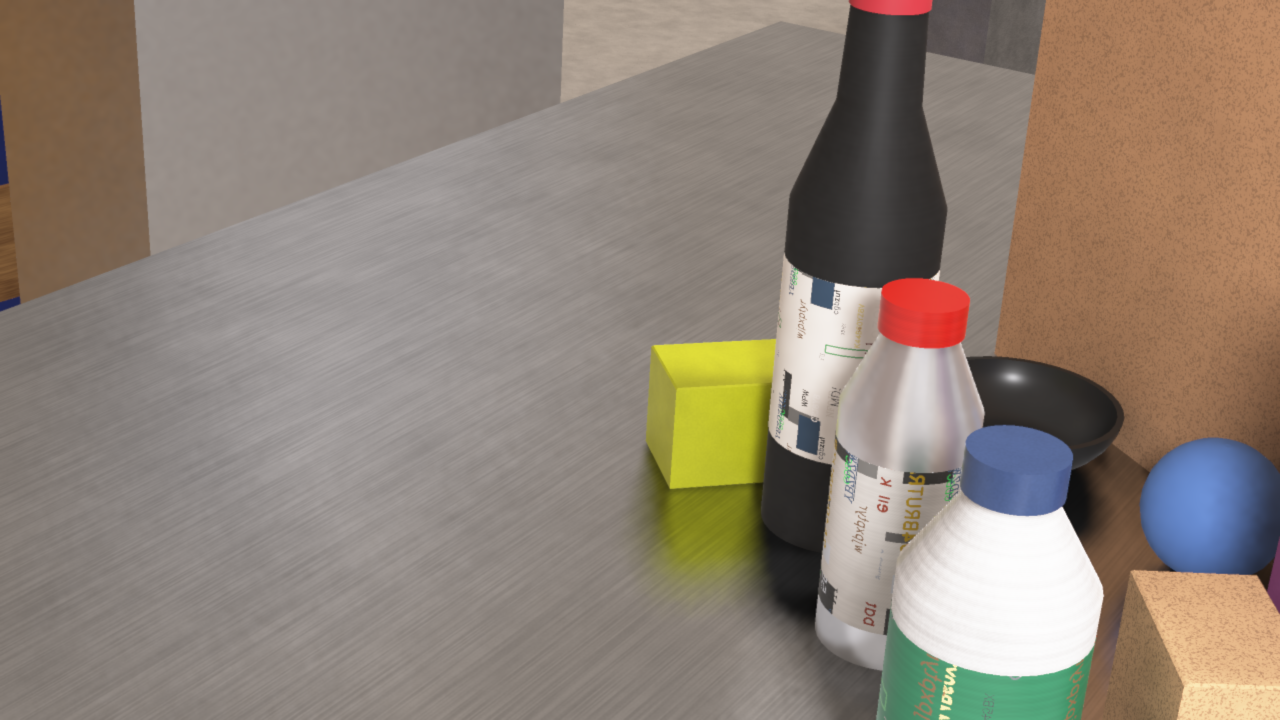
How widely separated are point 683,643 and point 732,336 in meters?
0.277

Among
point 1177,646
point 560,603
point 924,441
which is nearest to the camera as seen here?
point 1177,646

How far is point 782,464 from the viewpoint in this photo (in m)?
0.729

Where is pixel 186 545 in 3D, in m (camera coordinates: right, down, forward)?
(-0.175, 0.072, 0.712)

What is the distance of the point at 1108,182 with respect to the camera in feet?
2.667

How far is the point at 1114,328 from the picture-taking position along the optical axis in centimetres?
82.1

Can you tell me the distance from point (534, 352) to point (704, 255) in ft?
0.534

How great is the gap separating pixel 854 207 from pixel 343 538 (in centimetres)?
23.7

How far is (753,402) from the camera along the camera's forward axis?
0.763 m

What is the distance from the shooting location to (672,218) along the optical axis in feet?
3.498

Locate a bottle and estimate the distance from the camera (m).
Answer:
(995, 594), 0.511 m

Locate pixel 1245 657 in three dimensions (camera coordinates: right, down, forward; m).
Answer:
(0.176, 0.087, 0.536)

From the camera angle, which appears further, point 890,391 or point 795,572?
point 795,572

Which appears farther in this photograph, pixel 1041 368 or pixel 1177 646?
pixel 1041 368

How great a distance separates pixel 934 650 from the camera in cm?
52.1

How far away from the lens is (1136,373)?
31.89 inches

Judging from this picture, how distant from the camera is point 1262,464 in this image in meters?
0.704

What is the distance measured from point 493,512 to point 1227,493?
0.939ft
